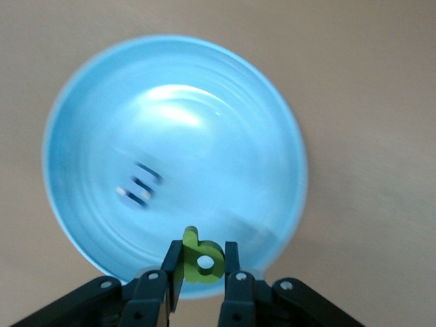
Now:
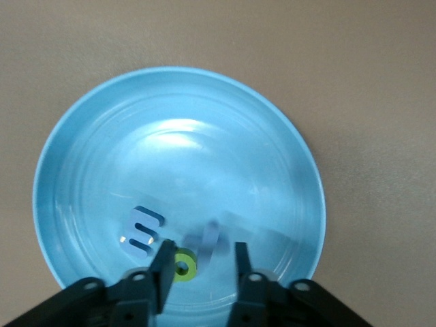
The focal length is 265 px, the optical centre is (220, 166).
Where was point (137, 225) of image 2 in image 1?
[136, 180]
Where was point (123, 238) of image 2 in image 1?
[122, 190]
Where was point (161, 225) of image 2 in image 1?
[157, 183]
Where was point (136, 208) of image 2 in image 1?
[137, 164]
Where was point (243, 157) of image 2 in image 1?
[238, 129]
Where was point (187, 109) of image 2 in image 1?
[193, 79]
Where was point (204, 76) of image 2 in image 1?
[211, 49]
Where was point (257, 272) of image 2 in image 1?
on the gripper
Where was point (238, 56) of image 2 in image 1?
[245, 36]
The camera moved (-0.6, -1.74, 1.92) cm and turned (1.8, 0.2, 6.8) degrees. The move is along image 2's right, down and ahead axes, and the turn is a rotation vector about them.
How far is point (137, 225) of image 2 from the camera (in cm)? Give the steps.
In image 1: (136, 180)
Lens distortion: small
With the camera's turn undone = (136, 180) rotated by (-1.8, -0.2, -6.8) degrees = (138, 198)
Parallax in y = 198 − 225 = -27 px
Pixels from centre = 198 − 166 = 32 px
Depth = (focal length × move down − pixels from centre × move ahead) ÷ parallax = (265 × (-1.74) − 32 × 1.92) ÷ (-27) = (-461.1 − 61.44) ÷ (-27) = -522.54 ÷ (-27) = 19.4 cm
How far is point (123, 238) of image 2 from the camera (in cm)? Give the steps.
In image 1: (122, 190)
Lens distortion: small
With the camera's turn undone = (122, 190) rotated by (-1.8, -0.2, -6.8) degrees = (125, 210)
Parallax in y = 210 − 238 = -28 px
Pixels from centre = 210 − 166 = 44 px
Depth = (focal length × move down − pixels from centre × move ahead) ÷ parallax = (265 × (-1.74) − 44 × 1.92) ÷ (-28) = (-461.1 − 84.48) ÷ (-28) = -545.58 ÷ (-28) = 19.5 cm
